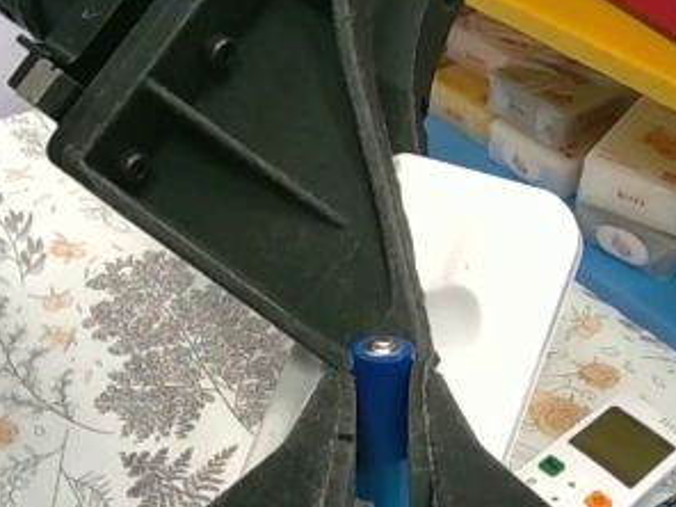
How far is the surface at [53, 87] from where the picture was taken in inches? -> Approximately 7.0 inches
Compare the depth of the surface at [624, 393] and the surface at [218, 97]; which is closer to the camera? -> The surface at [218, 97]
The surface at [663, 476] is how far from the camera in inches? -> Approximately 15.3 inches
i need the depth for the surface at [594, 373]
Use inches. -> Approximately 18.3 inches
